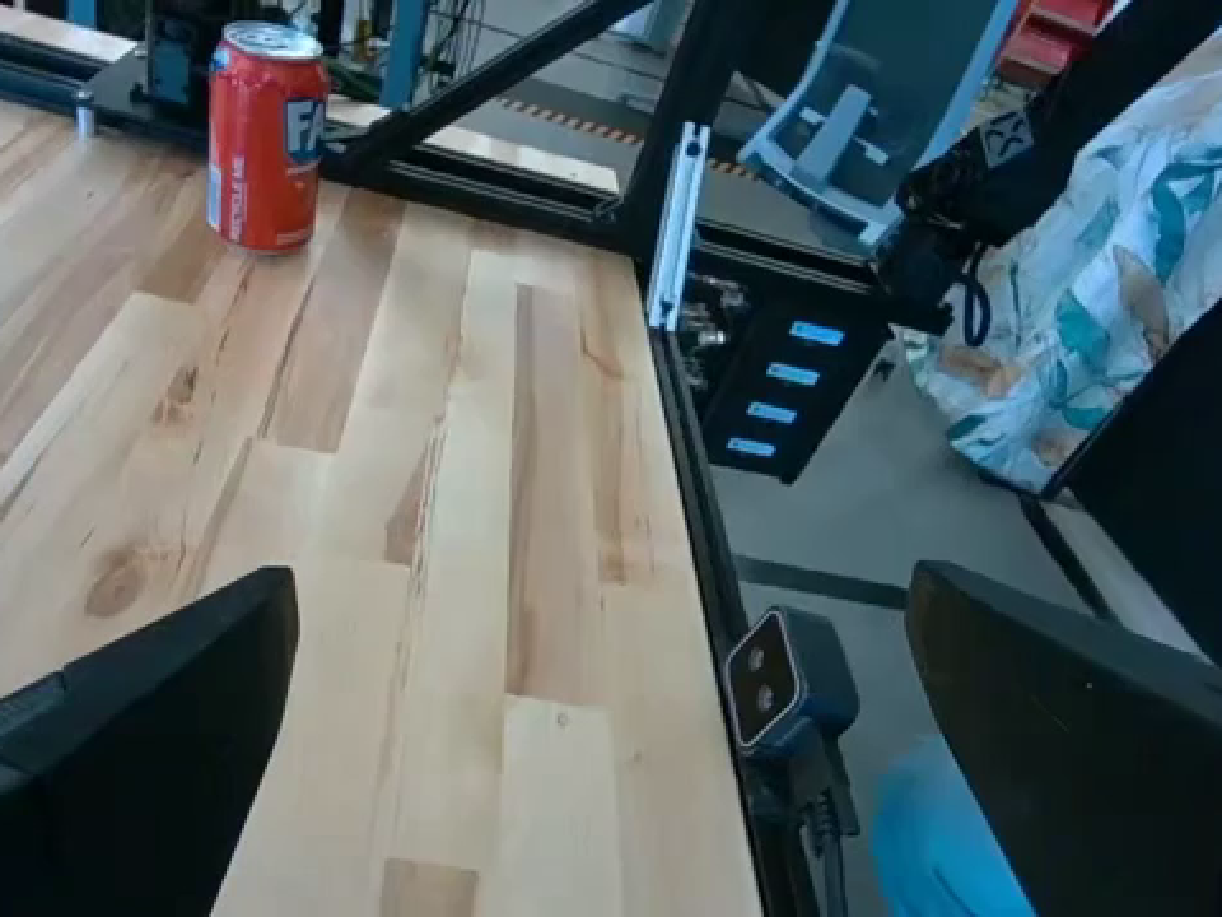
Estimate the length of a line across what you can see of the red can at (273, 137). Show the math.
True span ~ 6.5 cm
Endpoints: (208, 136), (320, 138)
Span in pixels = sqrt((320 - 208)**2 + (138 - 136)**2) = 112 px
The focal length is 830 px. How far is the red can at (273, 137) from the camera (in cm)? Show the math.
Depth = focal length * true span / span in pixels = 830 * 6.5 / 112 = 48.2 cm
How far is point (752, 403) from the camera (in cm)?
75.5
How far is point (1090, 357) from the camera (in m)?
2.069
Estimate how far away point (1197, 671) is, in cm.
7.3
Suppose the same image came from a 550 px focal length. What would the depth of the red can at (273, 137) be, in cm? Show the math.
Depth = focal length * true span / span in pixels = 550 * 6.5 / 112 = 31.9 cm
